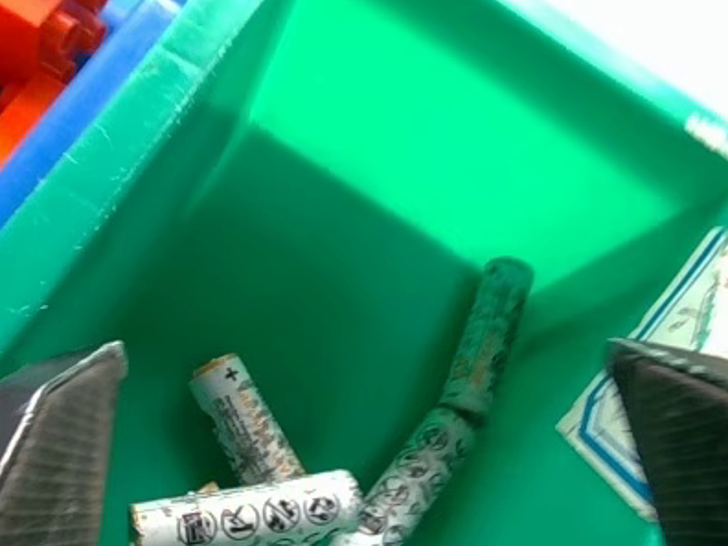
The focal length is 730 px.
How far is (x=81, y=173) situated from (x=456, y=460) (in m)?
0.125

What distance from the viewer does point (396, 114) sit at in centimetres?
18.9

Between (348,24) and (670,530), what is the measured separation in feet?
0.414

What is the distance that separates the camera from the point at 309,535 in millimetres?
161

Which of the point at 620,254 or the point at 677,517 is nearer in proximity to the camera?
the point at 677,517

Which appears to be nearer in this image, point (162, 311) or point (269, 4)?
point (269, 4)

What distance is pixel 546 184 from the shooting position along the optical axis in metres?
0.189

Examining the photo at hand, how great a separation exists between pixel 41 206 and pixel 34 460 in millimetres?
49

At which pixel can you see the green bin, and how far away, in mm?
[423,114], 185 mm

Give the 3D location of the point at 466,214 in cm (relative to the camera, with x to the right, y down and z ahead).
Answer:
(2.8, -1.6, 20.9)

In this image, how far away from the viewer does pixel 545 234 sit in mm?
203

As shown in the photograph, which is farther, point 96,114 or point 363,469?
point 363,469

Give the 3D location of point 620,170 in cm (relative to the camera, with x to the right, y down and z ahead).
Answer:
(5.8, -2.3, 17.7)

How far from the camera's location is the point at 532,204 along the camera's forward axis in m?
0.196

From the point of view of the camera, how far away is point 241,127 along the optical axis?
204 mm

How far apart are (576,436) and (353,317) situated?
7.0cm

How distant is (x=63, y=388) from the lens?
73 mm

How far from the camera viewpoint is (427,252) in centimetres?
22.2
